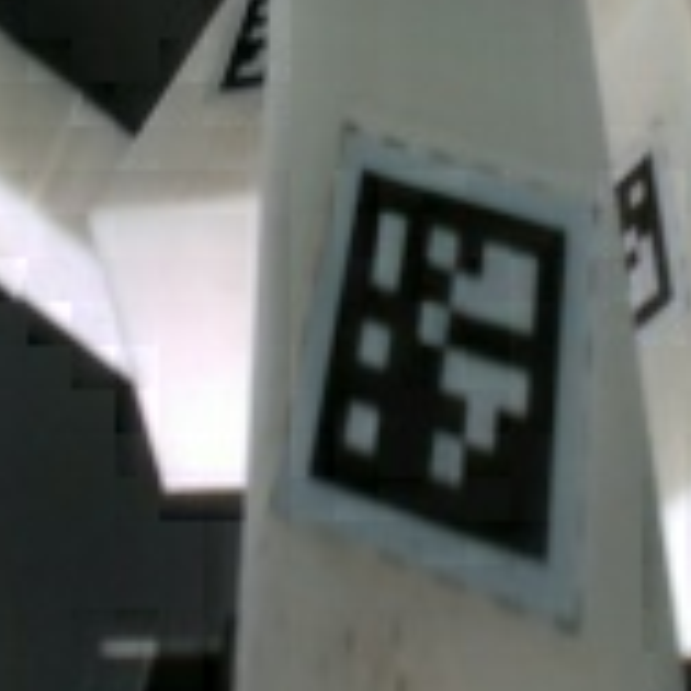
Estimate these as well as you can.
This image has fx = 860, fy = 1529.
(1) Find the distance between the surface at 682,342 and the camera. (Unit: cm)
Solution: 14.0 cm.
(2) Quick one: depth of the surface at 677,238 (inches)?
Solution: 5.8 in.
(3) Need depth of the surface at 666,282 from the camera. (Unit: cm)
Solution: 14.8 cm.
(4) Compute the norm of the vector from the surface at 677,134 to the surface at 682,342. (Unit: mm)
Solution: 26 mm.
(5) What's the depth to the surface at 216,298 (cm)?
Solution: 14.0 cm.
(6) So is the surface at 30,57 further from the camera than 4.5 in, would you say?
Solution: Yes.
